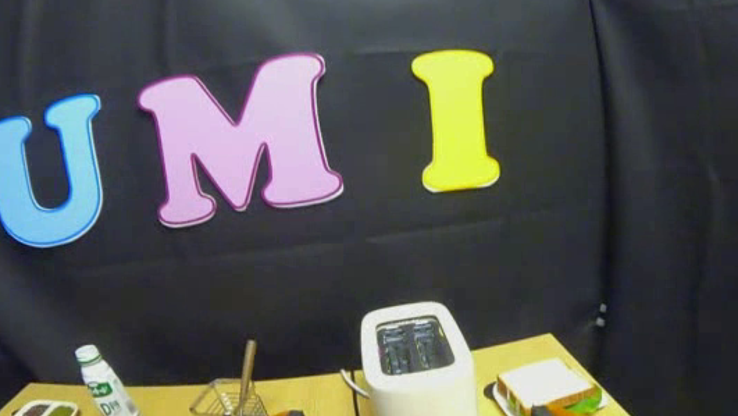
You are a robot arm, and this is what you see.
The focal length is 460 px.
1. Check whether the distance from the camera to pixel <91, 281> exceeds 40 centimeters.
yes
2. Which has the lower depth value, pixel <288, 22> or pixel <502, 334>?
pixel <288, 22>
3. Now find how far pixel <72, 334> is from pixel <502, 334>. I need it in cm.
102.1 centimeters
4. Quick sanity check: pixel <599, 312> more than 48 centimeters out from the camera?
yes
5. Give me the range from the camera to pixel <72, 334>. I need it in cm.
82.7 centimeters
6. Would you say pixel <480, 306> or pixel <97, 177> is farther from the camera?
pixel <480, 306>
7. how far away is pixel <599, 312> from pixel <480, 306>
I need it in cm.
35.3 centimeters
